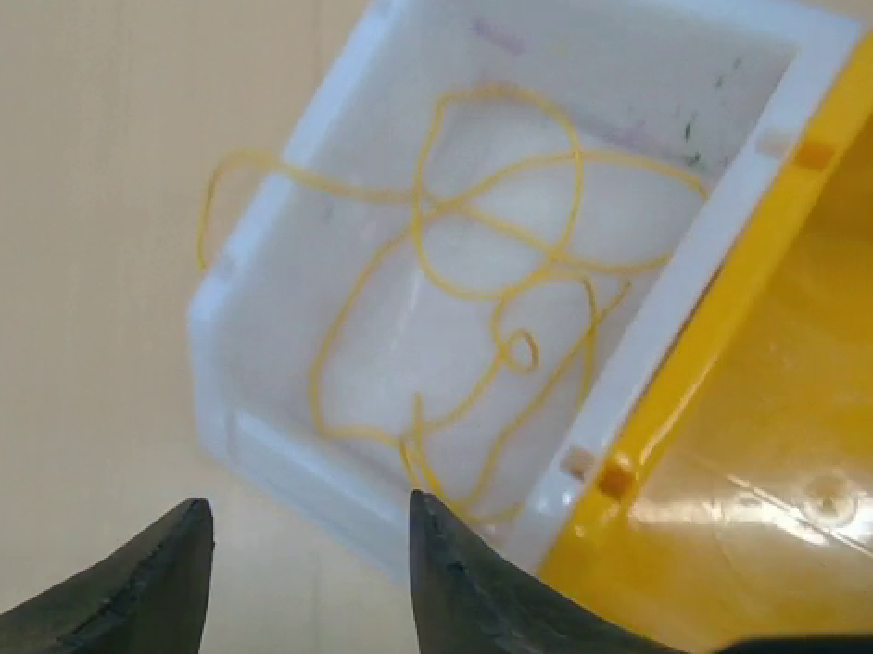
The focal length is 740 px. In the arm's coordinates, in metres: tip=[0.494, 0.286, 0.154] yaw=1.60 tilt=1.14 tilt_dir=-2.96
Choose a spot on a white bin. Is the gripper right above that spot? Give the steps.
White bin: at (699, 75)
Where the gripper would land: (428, 550)
Error right in the image ≈ 0.095 m
Error up in the image ≈ 0.123 m
Image right, in the arm's axes = (cos(yaw), sin(yaw)) = (cos(1.60), sin(1.60)) = (-0.029, 1.000)
Image up, in the arm's axes = (-sin(yaw), cos(yaw)) = (-1.000, -0.029)
Move = error right × image right + error up × image up = 0.095 × (-0.029, 1.000) + 0.123 × (-1.000, -0.029) = (-0.126, 0.091) m
New position = tip + move = (0.494, 0.286) + (-0.126, 0.091) = (0.368, 0.377) m
Length of the move = √((-0.126)² + 0.091²) = 0.155 m
Lined up (within 0.02 m)? 0.155 ≥ 0.02, so no
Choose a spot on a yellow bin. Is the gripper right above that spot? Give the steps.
Yellow bin: at (753, 506)
Where the gripper would land: (428, 550)
Error right in the image ≈ 0.105 m
Error up in the image ≈ 0.010 m
Image right, in the arm's axes = (cos(yaw), sin(yaw)) = (cos(1.60), sin(1.60)) = (-0.029, 1.000)
Image up, in the arm's axes = (-sin(yaw), cos(yaw)) = (-1.000, -0.029)
Move = error right × image right + error up × image up = 0.105 × (-0.029, 1.000) + 0.010 × (-1.000, -0.029) = (-0.013, 0.105) m
New position = tip + move = (0.494, 0.286) + (-0.013, 0.105) = (0.481, 0.391) m
Length of the move = √((-0.013)² + 0.105²) = 0.106 m
Lined up (within 0.02 m)? 0.106 ≥ 0.02, so no
